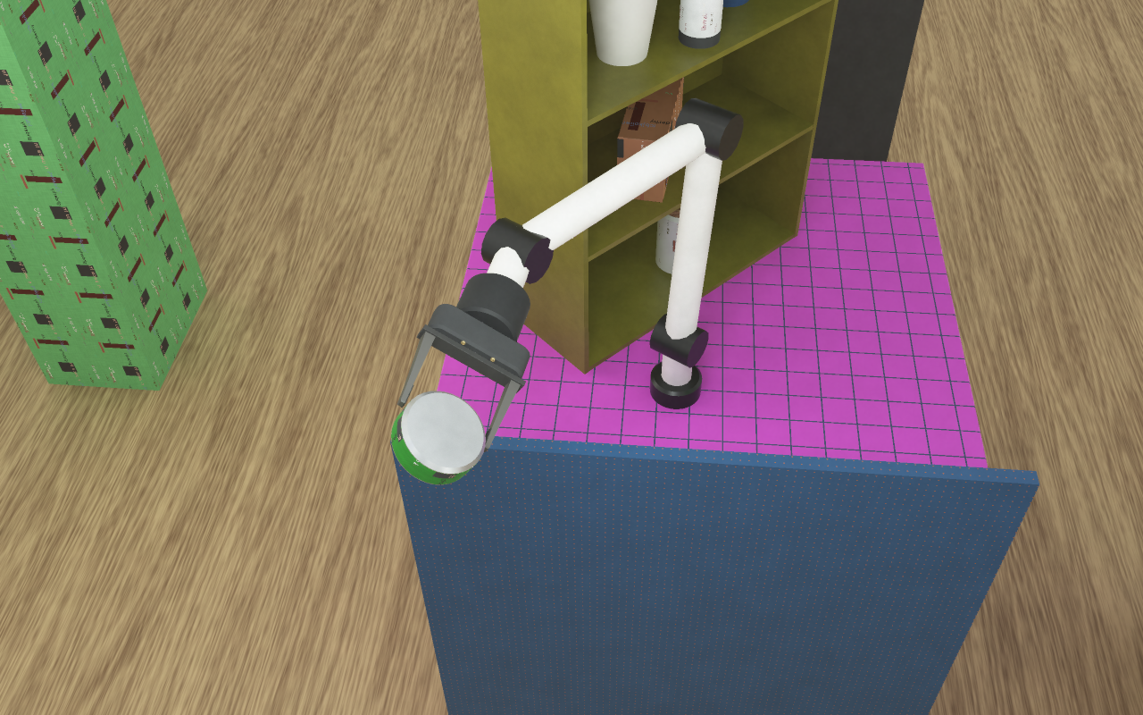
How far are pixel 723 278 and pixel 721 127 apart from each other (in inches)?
19.49

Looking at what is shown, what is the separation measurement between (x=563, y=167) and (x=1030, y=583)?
5.097 ft

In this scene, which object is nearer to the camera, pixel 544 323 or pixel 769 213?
pixel 544 323

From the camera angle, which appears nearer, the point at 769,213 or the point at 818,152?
the point at 769,213

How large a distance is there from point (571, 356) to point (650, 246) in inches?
10.97

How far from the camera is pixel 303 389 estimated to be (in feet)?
8.919

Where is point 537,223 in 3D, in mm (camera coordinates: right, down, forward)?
(-37, -145, 1180)

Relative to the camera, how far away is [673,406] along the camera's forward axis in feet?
4.907

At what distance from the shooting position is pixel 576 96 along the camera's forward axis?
1.231 meters

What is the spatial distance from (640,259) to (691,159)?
1.609 feet

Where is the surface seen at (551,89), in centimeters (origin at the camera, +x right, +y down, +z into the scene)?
(-2.3, -31.0, 126.3)

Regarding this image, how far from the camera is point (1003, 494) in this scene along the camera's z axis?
1284 mm

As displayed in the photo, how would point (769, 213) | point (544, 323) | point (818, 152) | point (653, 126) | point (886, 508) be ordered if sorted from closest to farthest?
1. point (886, 508)
2. point (653, 126)
3. point (544, 323)
4. point (769, 213)
5. point (818, 152)

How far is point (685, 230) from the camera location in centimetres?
131.5

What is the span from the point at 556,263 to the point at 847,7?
36.92 inches

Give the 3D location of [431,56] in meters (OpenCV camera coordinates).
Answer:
(-0.487, -1.048, 3.795)

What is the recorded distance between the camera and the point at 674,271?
136.7 cm

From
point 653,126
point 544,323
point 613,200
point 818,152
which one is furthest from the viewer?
point 818,152

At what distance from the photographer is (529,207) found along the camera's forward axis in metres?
1.438

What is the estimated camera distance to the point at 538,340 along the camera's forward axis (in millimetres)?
1602

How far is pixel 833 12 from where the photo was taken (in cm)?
147.0

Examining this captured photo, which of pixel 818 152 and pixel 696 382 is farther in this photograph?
pixel 818 152

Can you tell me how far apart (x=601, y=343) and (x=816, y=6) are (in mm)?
544
